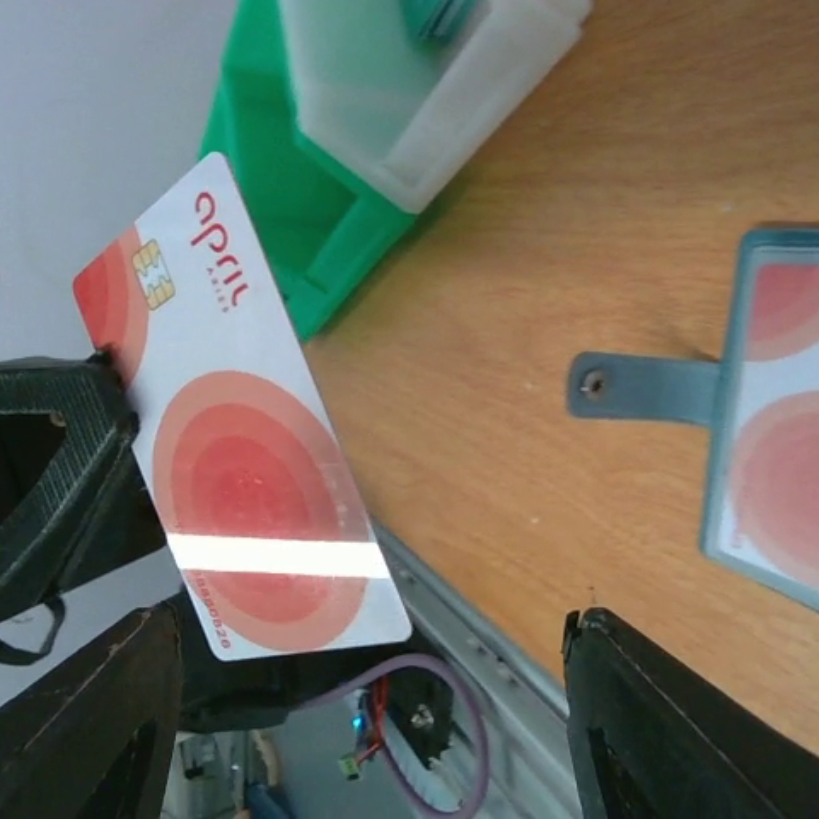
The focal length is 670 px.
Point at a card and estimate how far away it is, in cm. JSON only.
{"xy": [256, 499], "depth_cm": 12.0}
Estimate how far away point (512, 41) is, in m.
0.23
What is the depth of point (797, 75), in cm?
18.3
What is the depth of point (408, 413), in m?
0.41
